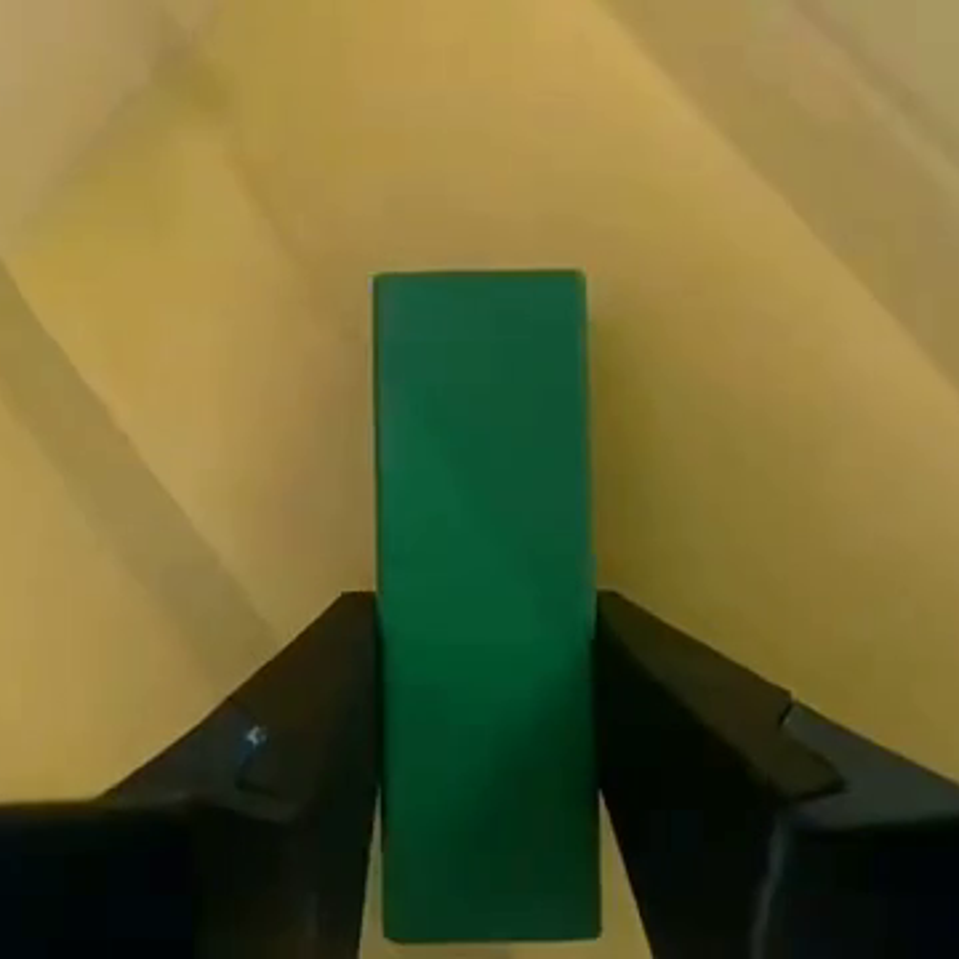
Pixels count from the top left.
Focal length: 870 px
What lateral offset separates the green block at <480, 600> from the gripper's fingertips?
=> left: 0.004 meters
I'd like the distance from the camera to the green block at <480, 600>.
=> around 0.095 meters
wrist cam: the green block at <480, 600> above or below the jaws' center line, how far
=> up: 0.010 meters
